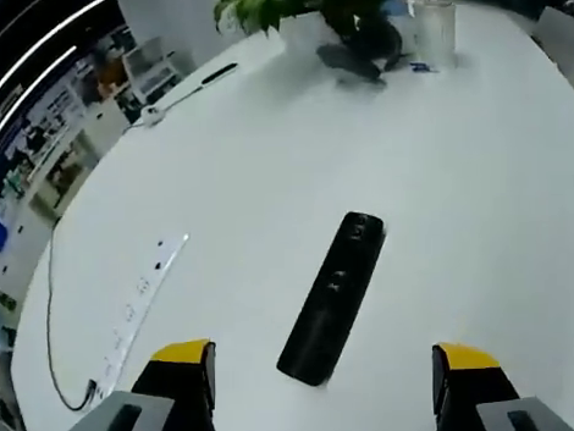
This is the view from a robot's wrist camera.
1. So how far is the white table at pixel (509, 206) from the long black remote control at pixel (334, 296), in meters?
approx. 0.195m
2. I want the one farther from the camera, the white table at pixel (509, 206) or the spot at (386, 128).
the spot at (386, 128)
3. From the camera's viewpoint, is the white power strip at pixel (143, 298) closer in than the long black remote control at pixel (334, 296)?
no
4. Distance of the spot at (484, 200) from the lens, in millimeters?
approx. 199mm
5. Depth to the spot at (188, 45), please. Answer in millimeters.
approx. 2060mm
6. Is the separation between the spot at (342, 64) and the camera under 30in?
yes
